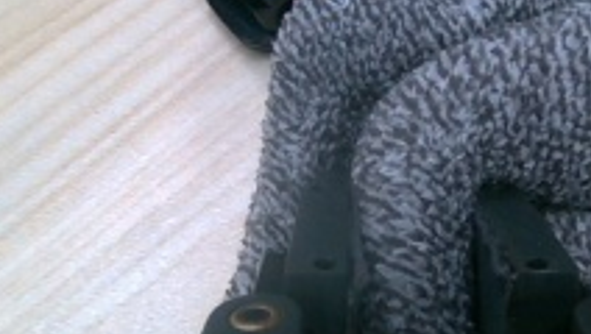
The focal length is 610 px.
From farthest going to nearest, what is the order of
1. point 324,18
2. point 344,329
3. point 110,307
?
point 110,307, point 324,18, point 344,329

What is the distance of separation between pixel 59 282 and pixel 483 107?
90mm

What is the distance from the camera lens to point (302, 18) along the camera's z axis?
0.089 m

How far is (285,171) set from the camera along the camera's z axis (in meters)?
0.089

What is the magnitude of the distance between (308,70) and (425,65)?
17 mm

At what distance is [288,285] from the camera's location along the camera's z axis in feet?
0.224

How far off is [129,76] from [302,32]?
5.8cm

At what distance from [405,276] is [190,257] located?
62 mm

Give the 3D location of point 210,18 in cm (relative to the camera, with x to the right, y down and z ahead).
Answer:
(-1.9, -3.3, 13.8)

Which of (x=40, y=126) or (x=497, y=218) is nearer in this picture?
(x=497, y=218)

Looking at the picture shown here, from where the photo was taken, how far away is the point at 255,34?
126mm

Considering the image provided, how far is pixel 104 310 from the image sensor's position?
12.2 cm

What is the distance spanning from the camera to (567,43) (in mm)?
77

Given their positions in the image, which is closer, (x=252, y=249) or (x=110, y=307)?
(x=252, y=249)

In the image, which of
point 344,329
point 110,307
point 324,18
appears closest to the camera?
point 344,329

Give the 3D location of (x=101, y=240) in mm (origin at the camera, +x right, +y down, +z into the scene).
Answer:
(-39, 15, 125)

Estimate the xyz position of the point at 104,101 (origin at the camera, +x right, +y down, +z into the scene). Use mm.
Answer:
(-40, -14, 133)

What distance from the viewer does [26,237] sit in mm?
126

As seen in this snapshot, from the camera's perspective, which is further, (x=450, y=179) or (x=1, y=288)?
(x=1, y=288)

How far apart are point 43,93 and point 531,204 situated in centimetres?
10.3

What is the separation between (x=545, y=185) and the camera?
0.262 feet

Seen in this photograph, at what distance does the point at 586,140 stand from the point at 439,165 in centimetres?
2.1

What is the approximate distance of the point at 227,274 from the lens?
123 millimetres
